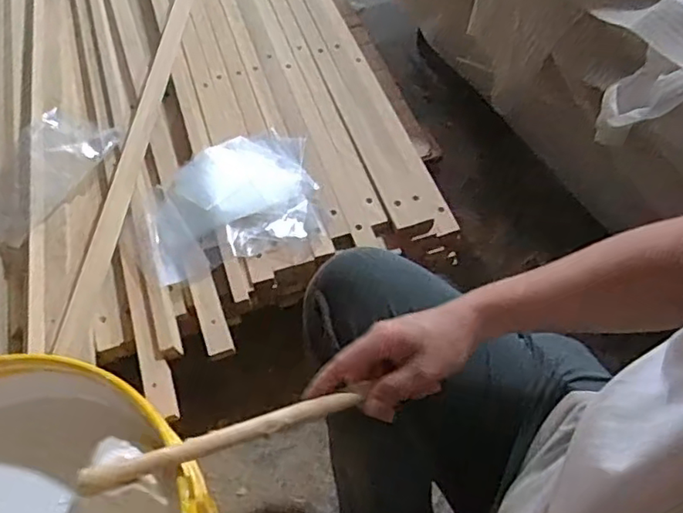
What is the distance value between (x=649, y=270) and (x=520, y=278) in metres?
0.094

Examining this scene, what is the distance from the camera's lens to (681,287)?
448mm

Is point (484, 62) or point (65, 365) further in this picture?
point (484, 62)

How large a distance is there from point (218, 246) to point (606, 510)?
0.551 m

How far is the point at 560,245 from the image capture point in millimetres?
999

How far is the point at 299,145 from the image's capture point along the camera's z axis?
871 mm

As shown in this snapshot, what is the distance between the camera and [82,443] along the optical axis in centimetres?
54.8

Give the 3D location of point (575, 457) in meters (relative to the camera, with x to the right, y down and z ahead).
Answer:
(0.129, 0.111, 0.327)

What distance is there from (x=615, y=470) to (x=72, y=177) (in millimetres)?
752

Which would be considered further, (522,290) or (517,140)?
(517,140)

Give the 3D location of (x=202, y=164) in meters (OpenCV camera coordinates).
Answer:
(-0.192, -0.128, 0.820)

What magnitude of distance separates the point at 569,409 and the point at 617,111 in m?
0.391

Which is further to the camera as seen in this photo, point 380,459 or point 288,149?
point 288,149

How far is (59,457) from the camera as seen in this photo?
0.543 metres

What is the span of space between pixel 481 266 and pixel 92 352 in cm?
63.0

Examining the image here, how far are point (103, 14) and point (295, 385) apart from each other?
28.49 inches

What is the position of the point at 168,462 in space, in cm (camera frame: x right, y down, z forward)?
(-13.0, 15.5, 44.6)

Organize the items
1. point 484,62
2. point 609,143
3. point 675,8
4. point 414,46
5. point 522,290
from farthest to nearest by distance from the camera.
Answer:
1. point 414,46
2. point 484,62
3. point 609,143
4. point 675,8
5. point 522,290

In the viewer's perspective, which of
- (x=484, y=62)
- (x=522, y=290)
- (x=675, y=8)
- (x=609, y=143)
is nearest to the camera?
(x=522, y=290)

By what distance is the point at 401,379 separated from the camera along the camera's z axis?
1.517ft

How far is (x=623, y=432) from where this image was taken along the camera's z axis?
0.310 meters

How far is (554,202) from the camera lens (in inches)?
39.57

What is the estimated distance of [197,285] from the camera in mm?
721
